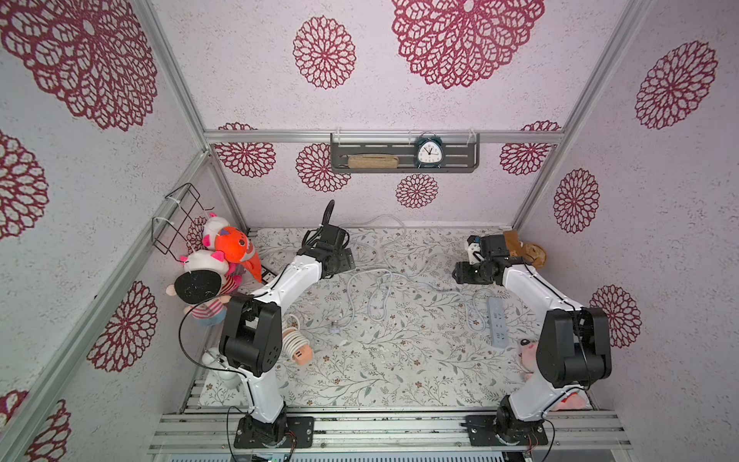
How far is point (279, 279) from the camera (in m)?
0.57
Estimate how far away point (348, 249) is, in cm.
88.5
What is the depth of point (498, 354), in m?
0.89
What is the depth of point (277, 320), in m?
0.50
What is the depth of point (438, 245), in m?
1.19
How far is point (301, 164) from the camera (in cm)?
104.9
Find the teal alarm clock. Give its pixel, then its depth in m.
(426, 155), 0.916 m
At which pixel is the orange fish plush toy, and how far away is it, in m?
(234, 246), 0.906 m
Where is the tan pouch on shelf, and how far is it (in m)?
(355, 161), 0.896 m
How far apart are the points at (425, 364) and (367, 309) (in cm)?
25.7
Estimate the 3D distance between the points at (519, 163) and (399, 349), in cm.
79.6
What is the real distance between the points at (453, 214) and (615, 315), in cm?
65.0
